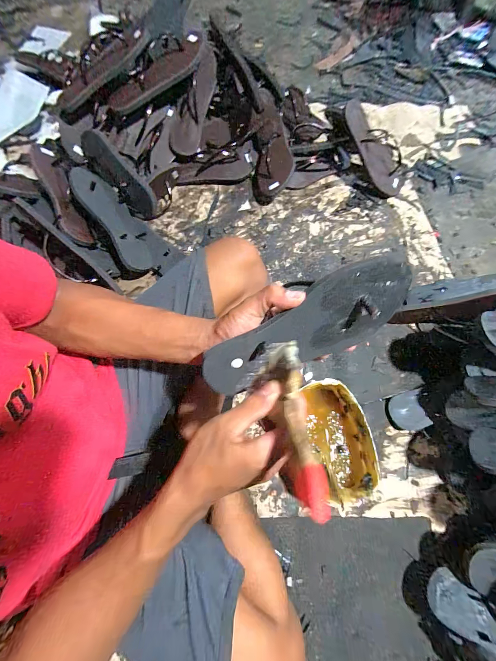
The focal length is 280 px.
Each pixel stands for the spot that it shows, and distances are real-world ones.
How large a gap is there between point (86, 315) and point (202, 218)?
0.465 metres

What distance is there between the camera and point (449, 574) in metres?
0.429

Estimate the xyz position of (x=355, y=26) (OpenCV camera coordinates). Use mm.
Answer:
(408, -1160, 1061)

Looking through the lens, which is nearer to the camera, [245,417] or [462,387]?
[245,417]

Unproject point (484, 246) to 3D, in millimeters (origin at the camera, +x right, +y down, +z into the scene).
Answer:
(601, -214, 708)

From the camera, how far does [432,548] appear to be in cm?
48.7

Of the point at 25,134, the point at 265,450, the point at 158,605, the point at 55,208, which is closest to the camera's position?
the point at 265,450

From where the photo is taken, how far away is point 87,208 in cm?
56.9

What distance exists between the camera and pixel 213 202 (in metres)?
0.727

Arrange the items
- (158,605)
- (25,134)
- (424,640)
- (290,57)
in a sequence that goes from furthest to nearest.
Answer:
(290,57)
(25,134)
(424,640)
(158,605)

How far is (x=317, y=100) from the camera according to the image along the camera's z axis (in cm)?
88.0

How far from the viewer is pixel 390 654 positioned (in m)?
0.446

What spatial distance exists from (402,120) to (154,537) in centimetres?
114.8

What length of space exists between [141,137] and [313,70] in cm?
69.2

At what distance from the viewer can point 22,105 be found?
2.813 feet

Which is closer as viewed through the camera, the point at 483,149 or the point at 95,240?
the point at 95,240

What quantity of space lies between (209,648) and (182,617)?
0.138 ft

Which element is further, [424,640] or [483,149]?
[483,149]

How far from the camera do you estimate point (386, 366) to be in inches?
23.56

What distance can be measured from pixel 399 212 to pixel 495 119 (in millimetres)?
505

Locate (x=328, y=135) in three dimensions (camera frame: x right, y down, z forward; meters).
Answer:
(0.218, -0.529, 0.755)

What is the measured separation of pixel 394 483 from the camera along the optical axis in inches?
20.66

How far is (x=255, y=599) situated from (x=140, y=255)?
2.051 ft
